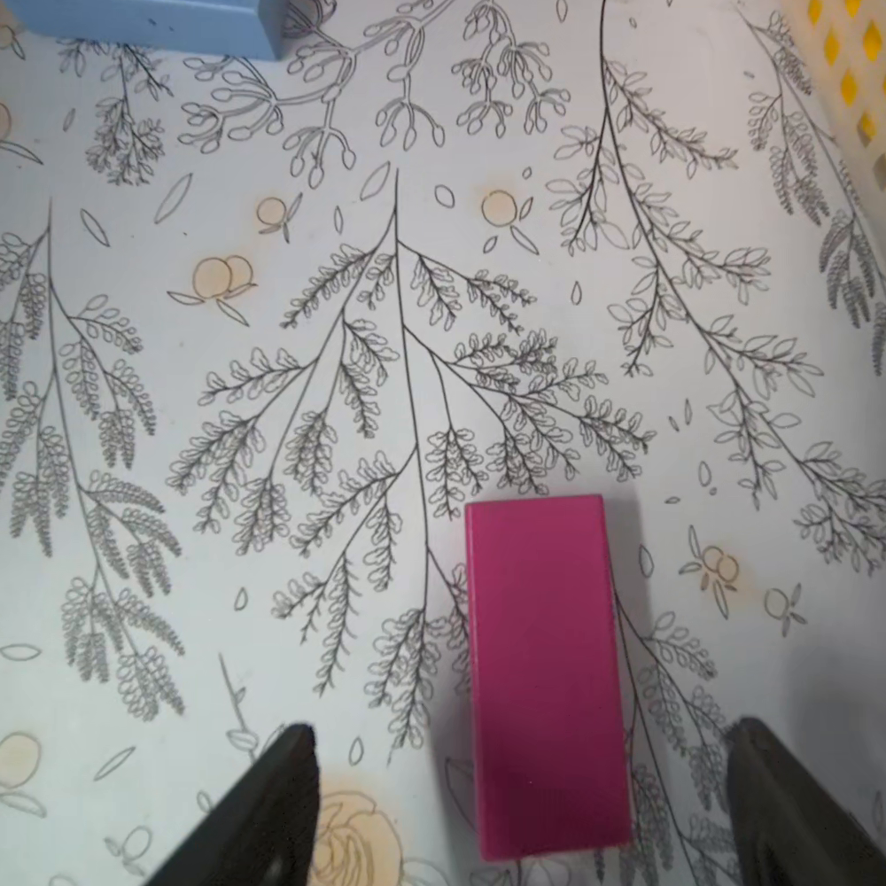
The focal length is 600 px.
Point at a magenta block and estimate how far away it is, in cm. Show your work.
Position in the image: (547, 680)
Endpoints: (470, 683), (621, 673)
Apparent span = sqrt((621 - 470)^2 + (683 - 673)^2) = 151 px
Real span ≈ 3.0 cm
Depth = focal length * real span / apparent span = 600 * 3.0 / 151 = 11.9 cm
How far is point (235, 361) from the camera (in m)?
0.141
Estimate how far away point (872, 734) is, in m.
0.134
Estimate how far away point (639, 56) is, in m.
0.168
